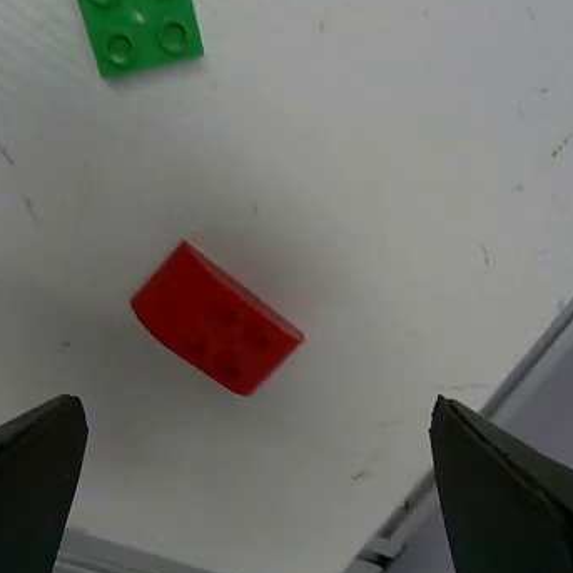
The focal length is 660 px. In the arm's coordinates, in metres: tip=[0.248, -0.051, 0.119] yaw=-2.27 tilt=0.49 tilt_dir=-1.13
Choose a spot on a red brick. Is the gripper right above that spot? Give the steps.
Red brick: at (216, 339)
Spot straight below the gripper: (209, 270)
Offset right in the image: about 0.001 m
Offset up in the image: about -0.025 m
Image right, in the arm's axes = (cos(yaw), sin(yaw)) = (cos(-2.27), sin(-2.27)) = (-0.644, -0.765)
Image up, in the arm's axes = (-sin(yaw), cos(yaw)) = (0.765, -0.644)
Move = offset right * image right + offset up * image up = 0.001 * (-0.644, -0.765) + (-0.025) * (0.765, -0.644) = (-0.020, 0.015) m
Target = tip + move = (0.248, -0.051) + (-0.020, 0.015) = (0.228, -0.036) m
Distance to move = sqrt((-0.020)^2 + 0.015^2) = 0.025 m
Lined up (within 0.02 m)? 0.025 >= 0.02, so no
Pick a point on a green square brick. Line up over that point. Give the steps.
Green square brick: at (137, 4)
Spot straight below the gripper: (209, 270)
Offset right in the image: about -0.018 m
Offset up in the image: about 0.085 m
Image right, in the arm's axes = (cos(yaw), sin(yaw)) = (cos(-2.27), sin(-2.27)) = (-0.644, -0.765)
Image up, in the arm's axes = (-sin(yaw), cos(yaw)) = (0.765, -0.644)
Move = offset right * image right + offset up * image up = -0.018 * (-0.644, -0.765) + 0.085 * (0.765, -0.644) = (0.077, -0.041) m
Target = tip + move = (0.248, -0.051) + (0.077, -0.041) = (0.325, -0.092) m
Distance to move = sqrt(0.077^2 + (-0.041)^2) = 0.087 m
Lined up to begin with (within 0.02 m)? 0.087 >= 0.02, so no
